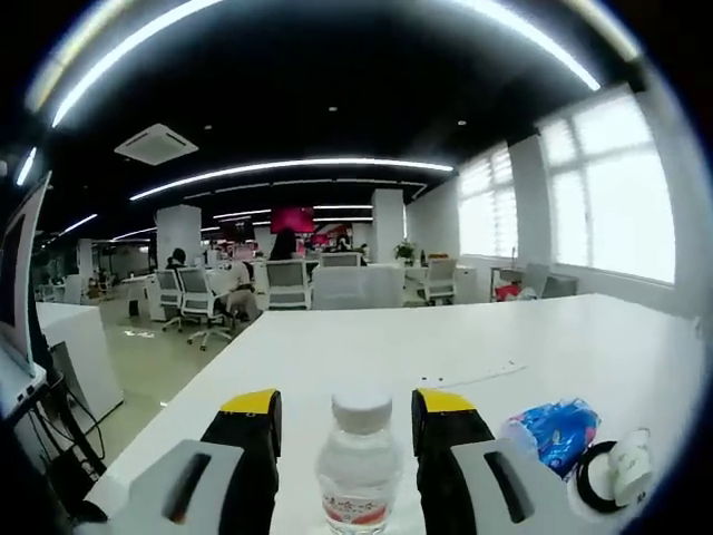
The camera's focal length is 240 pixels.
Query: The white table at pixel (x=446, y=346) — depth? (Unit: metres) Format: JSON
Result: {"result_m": 0.60}
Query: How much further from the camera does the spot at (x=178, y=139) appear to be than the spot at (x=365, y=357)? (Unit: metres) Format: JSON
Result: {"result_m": 1.57}
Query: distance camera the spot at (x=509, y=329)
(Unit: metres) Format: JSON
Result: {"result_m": 0.66}
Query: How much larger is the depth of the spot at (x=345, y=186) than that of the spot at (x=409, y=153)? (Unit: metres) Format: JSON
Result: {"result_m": 1.29}
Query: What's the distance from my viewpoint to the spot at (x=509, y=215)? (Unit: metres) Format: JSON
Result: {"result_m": 2.68}
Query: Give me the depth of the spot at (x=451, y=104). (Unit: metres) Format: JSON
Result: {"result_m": 2.15}
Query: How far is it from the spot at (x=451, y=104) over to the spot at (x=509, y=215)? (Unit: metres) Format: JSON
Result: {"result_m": 1.71}
